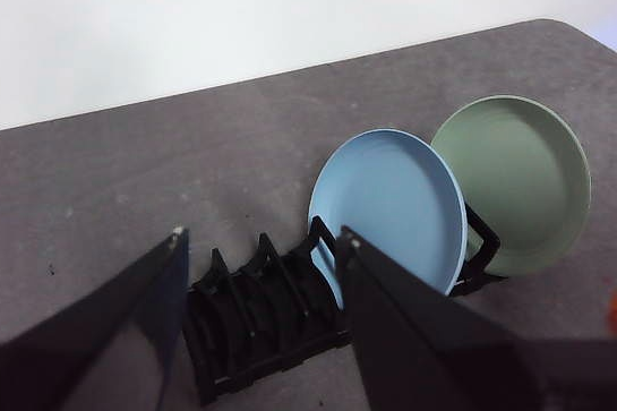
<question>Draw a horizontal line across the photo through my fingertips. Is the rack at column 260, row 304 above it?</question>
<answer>No.</answer>
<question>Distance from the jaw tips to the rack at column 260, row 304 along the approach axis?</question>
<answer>About 33.3 cm.</answer>
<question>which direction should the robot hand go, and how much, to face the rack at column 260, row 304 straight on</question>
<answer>Shift it 0.3 cm left and 27.9 cm down.</answer>
